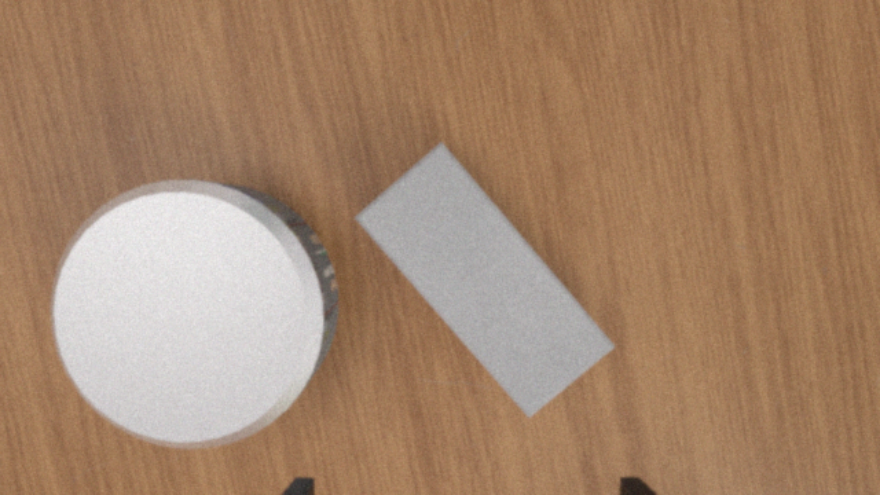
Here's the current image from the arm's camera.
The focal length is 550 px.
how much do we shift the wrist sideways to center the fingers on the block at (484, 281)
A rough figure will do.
right by 1 cm
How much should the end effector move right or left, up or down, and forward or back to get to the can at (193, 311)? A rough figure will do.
left by 8 cm; up by 3 cm; forward by 4 cm
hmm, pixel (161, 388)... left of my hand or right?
left
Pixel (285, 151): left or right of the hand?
left
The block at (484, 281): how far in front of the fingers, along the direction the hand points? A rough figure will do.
~6 cm
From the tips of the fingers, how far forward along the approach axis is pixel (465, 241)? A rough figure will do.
~6 cm
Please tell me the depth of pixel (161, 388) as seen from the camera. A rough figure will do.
~17 cm
